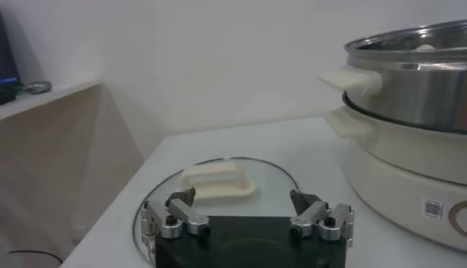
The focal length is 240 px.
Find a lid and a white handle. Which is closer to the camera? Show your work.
Lid: pixel (266, 201), depth ≈ 39.5 cm
White handle: pixel (347, 79), depth ≈ 27.1 cm
Comparison: 27.1 < 39.5
Closer to the camera: white handle
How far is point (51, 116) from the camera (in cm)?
76.6
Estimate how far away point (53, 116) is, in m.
0.77
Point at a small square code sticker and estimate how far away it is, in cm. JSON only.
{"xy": [433, 208], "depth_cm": 25.4}
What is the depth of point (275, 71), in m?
0.64
